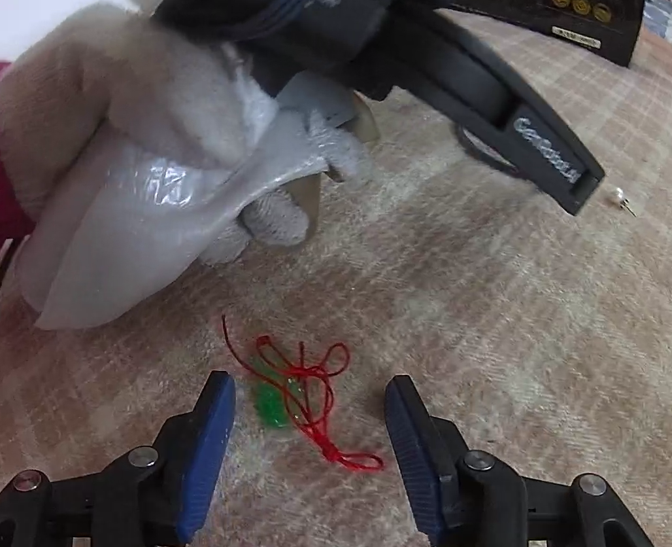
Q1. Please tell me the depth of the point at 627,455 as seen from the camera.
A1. Depth: 0.099 m.

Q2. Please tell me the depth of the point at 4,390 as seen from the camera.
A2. Depth: 0.131 m.

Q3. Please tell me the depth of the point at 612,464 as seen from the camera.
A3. Depth: 0.099 m.

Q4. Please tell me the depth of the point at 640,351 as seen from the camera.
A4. Depth: 0.119 m.

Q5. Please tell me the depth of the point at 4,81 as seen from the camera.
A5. Depth: 0.075 m.

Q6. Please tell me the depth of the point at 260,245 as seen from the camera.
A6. Depth: 0.164 m.

